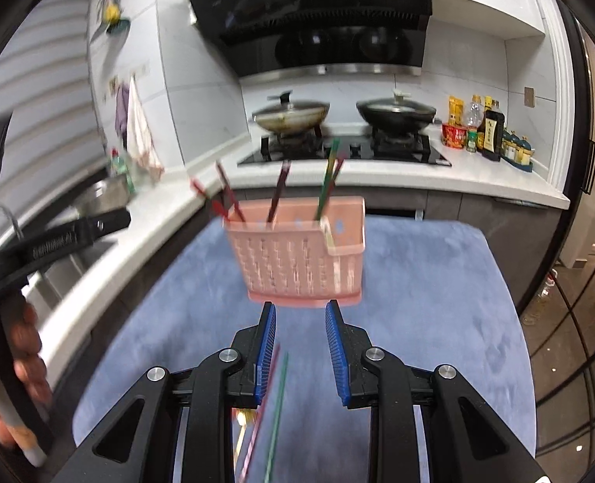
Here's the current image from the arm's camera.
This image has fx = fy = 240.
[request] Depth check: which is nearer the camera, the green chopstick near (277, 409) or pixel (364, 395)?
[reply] Looking at the green chopstick near (277, 409) and pixel (364, 395), the camera sits closer to pixel (364, 395).
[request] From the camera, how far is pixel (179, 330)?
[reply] The z-distance from the camera to pixel (179, 330) is 348 mm.
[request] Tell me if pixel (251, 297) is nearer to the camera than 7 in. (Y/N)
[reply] N.
